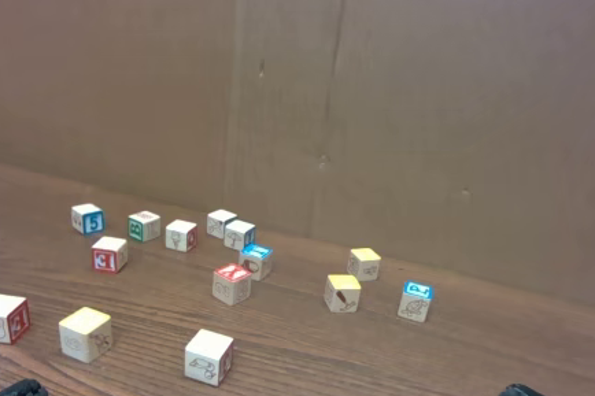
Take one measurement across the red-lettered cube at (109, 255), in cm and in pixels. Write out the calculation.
Real size ~ 3.9 cm
Edge pixels: (109, 237), (109, 271)
Size in pixels = 271 - 237 = 34 px
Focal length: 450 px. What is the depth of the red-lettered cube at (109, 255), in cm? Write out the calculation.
Depth = focal length * real size / size in pixels = 450 * 3.9 / 34 = 51.6 cm
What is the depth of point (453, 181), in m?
0.566
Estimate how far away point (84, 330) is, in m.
0.360
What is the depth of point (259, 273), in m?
0.520
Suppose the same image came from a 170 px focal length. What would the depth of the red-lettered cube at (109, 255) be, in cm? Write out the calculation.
Depth = focal length * real size / size in pixels = 170 * 3.9 / 34 = 19.5 cm
